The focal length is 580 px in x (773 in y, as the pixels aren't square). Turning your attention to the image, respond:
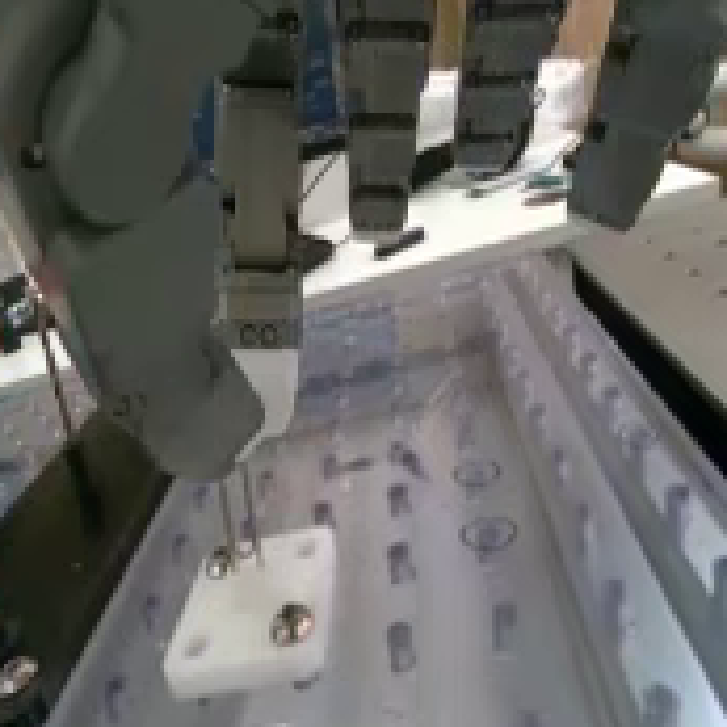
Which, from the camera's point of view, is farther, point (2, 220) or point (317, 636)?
point (2, 220)

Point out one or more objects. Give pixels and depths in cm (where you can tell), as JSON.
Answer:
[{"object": "paper clip", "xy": [250, 506]}, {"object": "small white plate", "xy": [237, 649], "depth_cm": 13.5}]

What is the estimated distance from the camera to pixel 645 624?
122 millimetres

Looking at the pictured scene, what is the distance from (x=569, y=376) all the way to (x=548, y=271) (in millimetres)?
101

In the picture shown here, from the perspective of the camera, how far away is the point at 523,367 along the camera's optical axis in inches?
9.02

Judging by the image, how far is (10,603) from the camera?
17.5 cm

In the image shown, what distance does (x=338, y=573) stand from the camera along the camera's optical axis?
0.523 feet

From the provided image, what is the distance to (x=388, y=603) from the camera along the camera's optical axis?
146 millimetres

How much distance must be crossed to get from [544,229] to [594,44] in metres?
2.01

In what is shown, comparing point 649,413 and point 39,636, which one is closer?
point 39,636

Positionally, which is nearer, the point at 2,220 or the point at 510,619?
the point at 510,619

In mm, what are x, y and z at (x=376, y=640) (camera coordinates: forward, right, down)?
(137, 3, 50)

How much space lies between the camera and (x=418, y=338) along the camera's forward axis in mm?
284

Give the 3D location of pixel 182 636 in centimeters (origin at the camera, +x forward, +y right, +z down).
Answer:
(14.3, -4.5, 5.2)

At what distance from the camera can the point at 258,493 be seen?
0.20 meters

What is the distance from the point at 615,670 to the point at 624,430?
7.5 cm

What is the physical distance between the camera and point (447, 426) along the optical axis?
20.8cm

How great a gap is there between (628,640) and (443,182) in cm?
87.0
